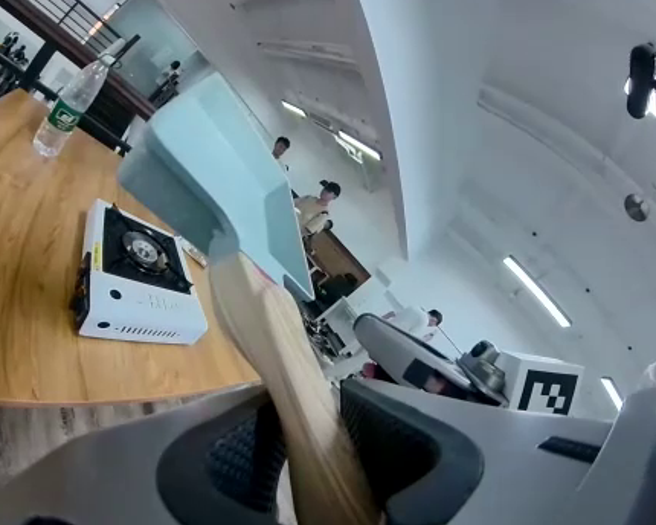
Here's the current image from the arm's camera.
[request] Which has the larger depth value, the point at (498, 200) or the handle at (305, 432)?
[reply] point at (498, 200)
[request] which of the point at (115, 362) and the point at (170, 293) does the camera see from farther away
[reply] point at (170, 293)
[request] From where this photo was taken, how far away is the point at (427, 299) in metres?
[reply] 4.0
